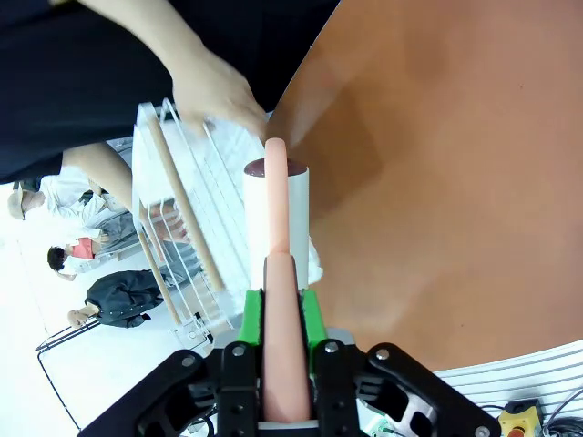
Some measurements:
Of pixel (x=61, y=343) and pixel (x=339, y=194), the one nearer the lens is pixel (x=339, y=194).
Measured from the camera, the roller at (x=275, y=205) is 18.0 cm away.
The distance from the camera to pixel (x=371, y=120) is 48.5 cm.
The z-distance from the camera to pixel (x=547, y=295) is 33.8 cm.
